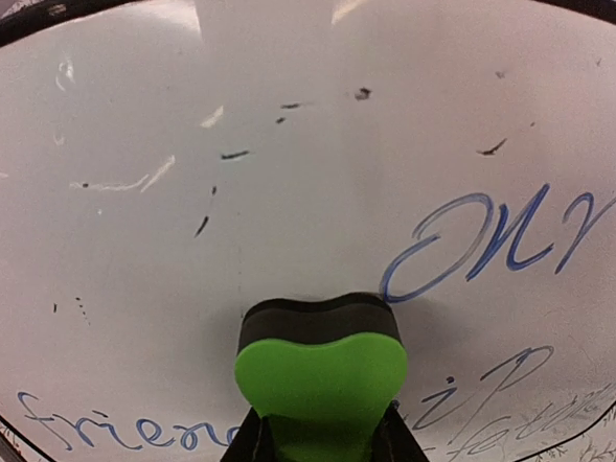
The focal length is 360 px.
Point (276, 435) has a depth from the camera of 7.8 cm.
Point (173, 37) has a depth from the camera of 5.3 cm.
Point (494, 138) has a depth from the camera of 6.6 cm.
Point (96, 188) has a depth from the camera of 6.7 cm.
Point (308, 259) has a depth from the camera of 7.9 cm.
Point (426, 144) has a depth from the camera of 6.6 cm.
